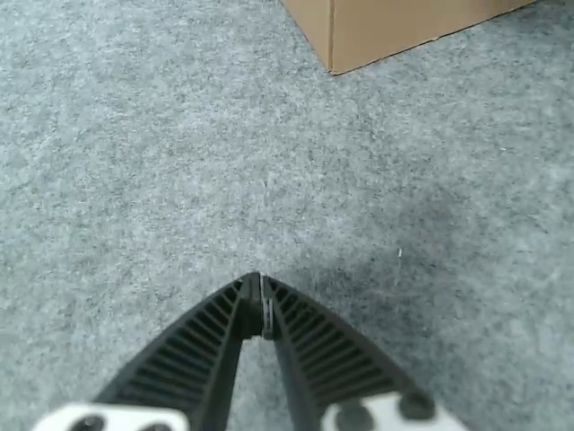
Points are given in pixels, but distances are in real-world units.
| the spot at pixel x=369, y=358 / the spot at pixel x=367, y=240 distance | 4 in |
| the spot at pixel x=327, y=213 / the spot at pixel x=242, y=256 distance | 2 in |
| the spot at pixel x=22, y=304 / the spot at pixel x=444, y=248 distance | 8 in |
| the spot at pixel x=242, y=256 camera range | 7 in |
